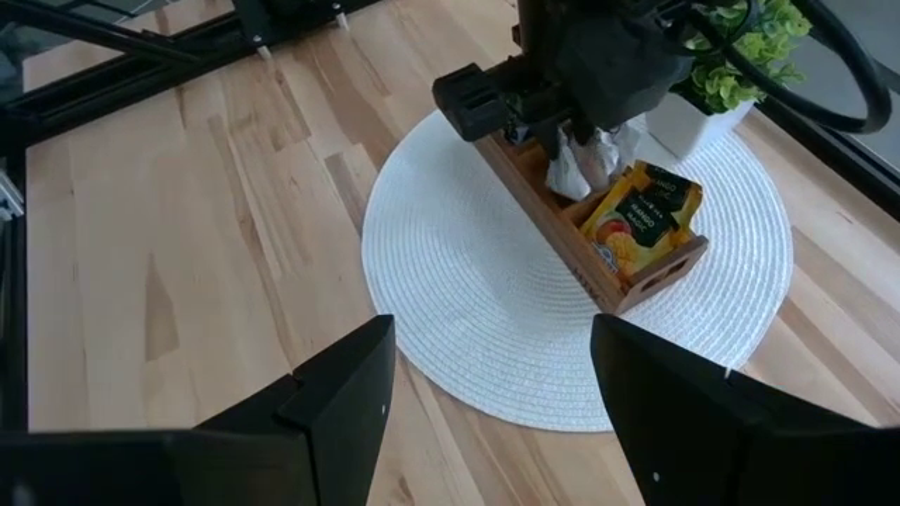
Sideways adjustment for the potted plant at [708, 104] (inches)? Right 7.2 inches.
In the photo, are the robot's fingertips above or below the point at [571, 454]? Above.
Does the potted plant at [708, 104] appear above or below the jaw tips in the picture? Above.
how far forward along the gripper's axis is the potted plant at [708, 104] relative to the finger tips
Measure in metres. 0.282 metres.
